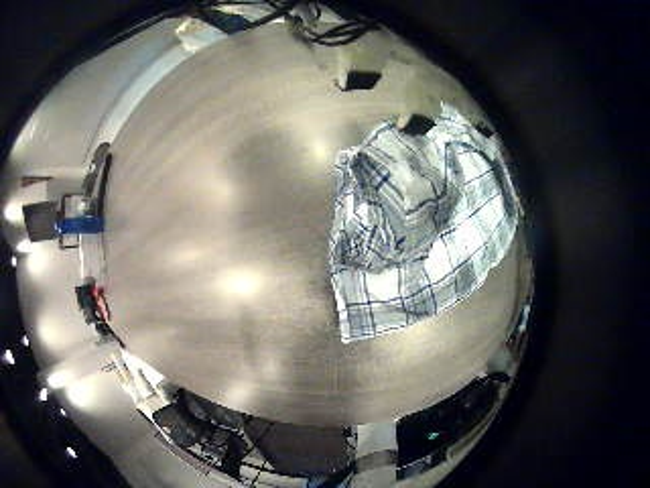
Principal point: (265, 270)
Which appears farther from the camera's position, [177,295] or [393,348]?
[177,295]

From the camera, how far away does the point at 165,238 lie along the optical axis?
24.4cm

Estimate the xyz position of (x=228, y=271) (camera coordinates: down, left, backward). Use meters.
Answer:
(0.001, 0.048, -0.199)

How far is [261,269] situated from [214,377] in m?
0.24

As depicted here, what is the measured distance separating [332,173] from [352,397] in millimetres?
289

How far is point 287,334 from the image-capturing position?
0.589 feet

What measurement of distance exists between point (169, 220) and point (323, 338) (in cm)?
29.9

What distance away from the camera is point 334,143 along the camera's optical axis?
0.12 m

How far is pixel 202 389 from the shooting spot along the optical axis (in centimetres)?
28.5

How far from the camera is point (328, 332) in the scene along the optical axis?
0.16 meters

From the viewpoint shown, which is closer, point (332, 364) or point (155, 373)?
point (332, 364)

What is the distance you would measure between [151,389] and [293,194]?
7.911 feet

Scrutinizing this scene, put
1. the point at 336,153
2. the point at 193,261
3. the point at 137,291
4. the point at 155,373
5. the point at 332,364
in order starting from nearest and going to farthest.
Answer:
the point at 336,153 < the point at 332,364 < the point at 193,261 < the point at 137,291 < the point at 155,373

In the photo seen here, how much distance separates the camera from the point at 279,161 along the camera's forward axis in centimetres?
15.1

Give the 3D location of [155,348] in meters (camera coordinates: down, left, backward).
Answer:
(0.222, 0.311, -0.343)

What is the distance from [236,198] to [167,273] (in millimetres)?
190

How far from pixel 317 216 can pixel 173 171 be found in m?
0.26

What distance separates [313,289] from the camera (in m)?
0.16

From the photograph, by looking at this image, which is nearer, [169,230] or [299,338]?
[299,338]

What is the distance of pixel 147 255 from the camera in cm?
27.8

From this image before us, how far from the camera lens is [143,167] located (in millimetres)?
261

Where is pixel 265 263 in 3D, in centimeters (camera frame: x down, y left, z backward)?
(-0.9, -0.1, -17.7)

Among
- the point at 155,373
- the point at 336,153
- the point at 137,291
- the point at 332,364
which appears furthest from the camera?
the point at 155,373
